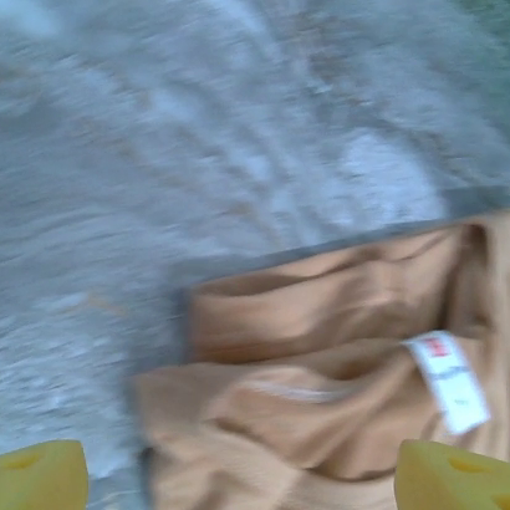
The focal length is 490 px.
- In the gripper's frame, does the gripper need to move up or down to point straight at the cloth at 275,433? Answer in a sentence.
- In the gripper frame, pointing straight at the cloth at 275,433 requires the gripper to move down.
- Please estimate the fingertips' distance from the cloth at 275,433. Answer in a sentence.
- The gap from the gripper tips to the cloth at 275,433 is around 69 millimeters.
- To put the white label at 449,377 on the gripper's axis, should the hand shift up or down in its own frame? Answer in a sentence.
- In the end effector's frame, pointing straight at the white label at 449,377 requires the gripper to move down.
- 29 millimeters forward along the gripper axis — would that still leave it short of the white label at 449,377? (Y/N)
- Y.
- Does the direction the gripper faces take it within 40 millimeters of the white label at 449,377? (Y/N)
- N.
